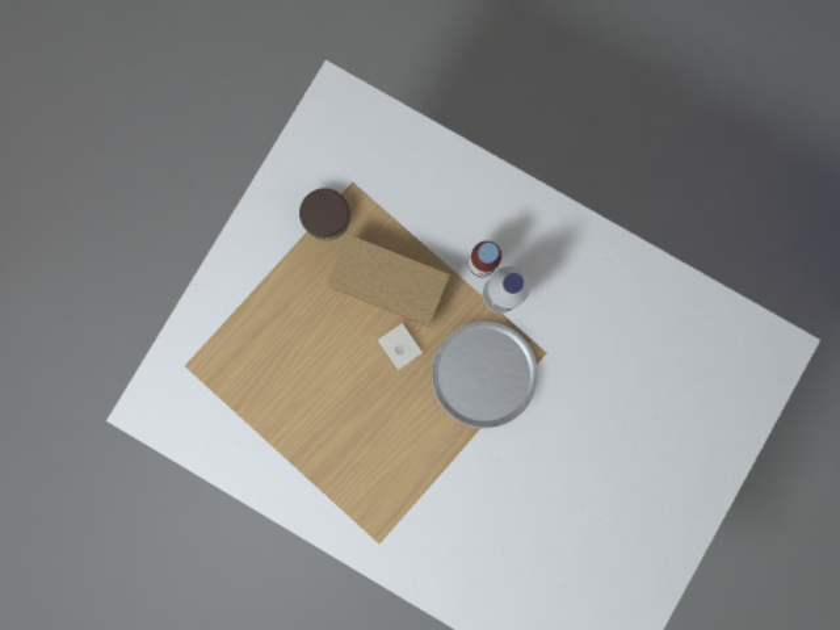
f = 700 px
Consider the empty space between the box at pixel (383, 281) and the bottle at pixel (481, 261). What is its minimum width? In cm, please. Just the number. 4
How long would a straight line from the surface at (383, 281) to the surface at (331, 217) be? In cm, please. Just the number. 15
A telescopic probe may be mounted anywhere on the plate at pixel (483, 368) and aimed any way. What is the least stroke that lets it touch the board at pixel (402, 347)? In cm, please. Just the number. 2
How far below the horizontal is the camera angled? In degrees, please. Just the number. 86
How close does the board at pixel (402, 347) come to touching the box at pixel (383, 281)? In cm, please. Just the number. 1
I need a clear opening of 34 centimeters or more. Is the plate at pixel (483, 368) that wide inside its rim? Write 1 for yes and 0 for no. 0
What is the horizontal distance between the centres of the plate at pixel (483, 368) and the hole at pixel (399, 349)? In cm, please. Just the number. 15
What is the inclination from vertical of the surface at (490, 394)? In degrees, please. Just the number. 90
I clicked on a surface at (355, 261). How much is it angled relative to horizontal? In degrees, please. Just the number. 0
